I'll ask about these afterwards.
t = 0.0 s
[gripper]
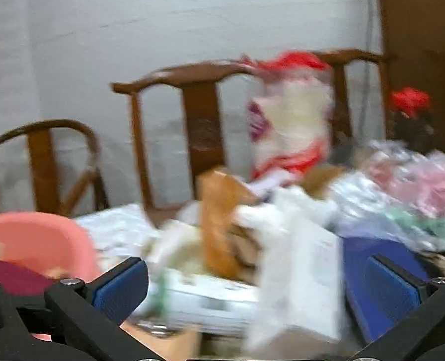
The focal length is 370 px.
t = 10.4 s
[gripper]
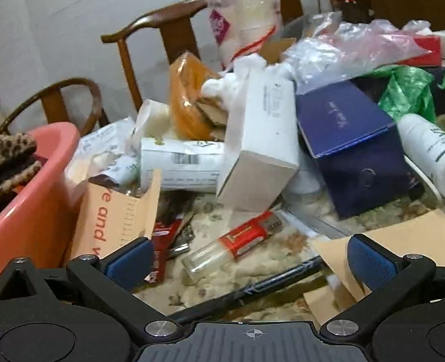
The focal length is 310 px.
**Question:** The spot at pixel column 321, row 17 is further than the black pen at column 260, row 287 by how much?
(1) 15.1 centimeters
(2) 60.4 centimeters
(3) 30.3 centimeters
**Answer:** (1) 15.1 centimeters

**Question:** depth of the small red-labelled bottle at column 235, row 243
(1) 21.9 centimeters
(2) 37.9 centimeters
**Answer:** (1) 21.9 centimeters

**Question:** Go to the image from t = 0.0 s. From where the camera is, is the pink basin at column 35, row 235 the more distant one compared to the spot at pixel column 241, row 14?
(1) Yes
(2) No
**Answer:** (2) No

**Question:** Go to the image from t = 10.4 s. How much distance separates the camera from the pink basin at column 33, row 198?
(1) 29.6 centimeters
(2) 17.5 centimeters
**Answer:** (2) 17.5 centimeters

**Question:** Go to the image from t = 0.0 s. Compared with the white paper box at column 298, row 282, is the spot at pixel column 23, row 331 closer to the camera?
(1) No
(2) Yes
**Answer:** (2) Yes

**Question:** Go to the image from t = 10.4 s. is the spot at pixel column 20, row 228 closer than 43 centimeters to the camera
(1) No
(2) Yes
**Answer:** (2) Yes

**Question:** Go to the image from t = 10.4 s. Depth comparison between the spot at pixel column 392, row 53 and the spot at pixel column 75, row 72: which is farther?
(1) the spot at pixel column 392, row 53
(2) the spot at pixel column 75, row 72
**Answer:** (2) the spot at pixel column 75, row 72

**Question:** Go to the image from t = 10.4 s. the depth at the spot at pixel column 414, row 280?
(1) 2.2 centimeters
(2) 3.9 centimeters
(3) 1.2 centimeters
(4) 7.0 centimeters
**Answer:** (4) 7.0 centimeters

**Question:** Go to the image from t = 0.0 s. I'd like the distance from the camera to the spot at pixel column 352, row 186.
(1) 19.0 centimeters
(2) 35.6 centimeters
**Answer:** (2) 35.6 centimeters

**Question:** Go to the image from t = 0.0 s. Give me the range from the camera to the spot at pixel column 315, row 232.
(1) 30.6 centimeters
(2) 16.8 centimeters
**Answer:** (1) 30.6 centimeters

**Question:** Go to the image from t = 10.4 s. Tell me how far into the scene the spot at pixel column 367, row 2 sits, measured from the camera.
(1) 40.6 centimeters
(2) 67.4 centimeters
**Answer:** (1) 40.6 centimeters

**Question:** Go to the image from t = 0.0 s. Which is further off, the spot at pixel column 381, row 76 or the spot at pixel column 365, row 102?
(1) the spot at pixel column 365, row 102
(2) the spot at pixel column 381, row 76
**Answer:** (1) the spot at pixel column 365, row 102

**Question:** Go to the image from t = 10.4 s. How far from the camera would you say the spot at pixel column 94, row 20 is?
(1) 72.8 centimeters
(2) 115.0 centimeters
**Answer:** (2) 115.0 centimeters

